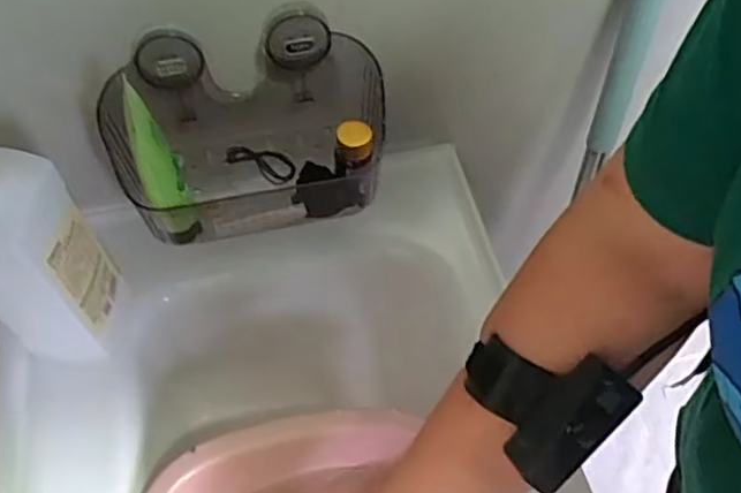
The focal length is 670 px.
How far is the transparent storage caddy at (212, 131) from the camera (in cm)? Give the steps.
Edges: (97, 125), (386, 125)
Physical size ≈ 24.0 cm
Size in pixels = 386 − 97 = 289 px
Distance from the camera = focal length × physical size ÷ size in pixels = 670 × 24.0 ÷ 289 = 55.6 cm
